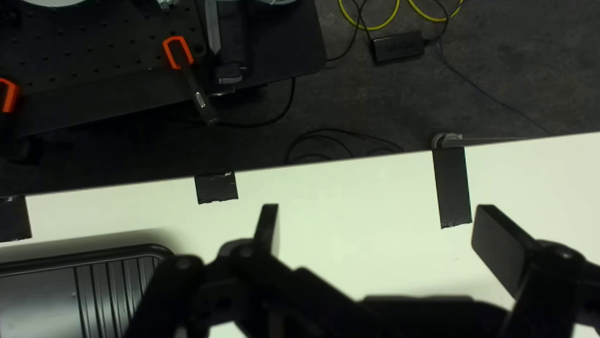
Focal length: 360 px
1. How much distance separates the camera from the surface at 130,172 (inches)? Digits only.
46.7
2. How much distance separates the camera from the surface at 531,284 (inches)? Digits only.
3.6
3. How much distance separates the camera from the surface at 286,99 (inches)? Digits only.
49.4
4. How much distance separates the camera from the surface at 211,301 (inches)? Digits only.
4.4
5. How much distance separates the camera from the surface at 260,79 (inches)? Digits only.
18.7
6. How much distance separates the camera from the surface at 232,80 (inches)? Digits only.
18.4
